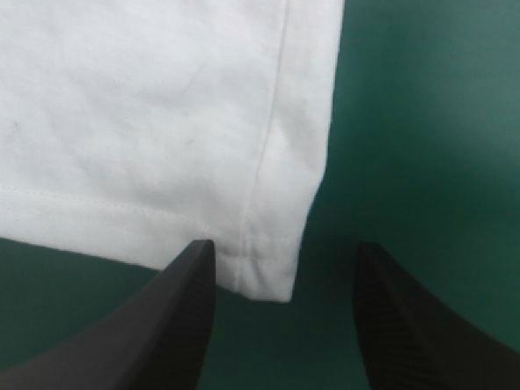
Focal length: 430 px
1. Would moving the gripper 0.03 m in its pointing direction leave it still before the cloth near (x=166, y=92)?
nope
2. Left or right: which way must the jaws travel to line up with the cloth near (x=166, y=92)?
left
